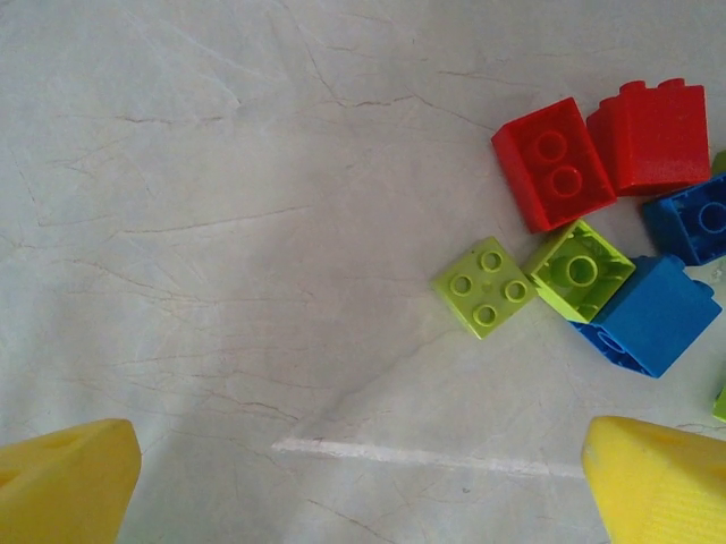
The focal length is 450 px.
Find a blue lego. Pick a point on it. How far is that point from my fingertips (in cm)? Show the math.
Where the fingertips would meet: at (360, 441), depth: about 9.3 cm
Blue lego: at (659, 312), depth: about 17.4 cm
Forward = object depth - fingertip depth = 17.4 - 9.3 = 8.1 cm
Right of the fingertips: about 11.9 cm
Down from the fingertips: about -2.0 cm
Total distance = sqrt(forward^2 + right^2 + down^2) = sqrt(8.1^2 + 11.9^2 + (-2.0)^2) = 14.5 cm
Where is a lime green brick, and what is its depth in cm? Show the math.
Pixel: (484, 288)
Opposite edges: (454, 312), (514, 262)
Span in pixels = sqrt((514 - 454)^2 + (312 - 262)^2) = 78 px
Actual span: about 3.3 cm
Depth = focal length * actual span / span in pixels = 450 * 3.3 / 78 = 19.0 cm
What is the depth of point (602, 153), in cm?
19.3
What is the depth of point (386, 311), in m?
0.206
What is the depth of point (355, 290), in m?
0.207
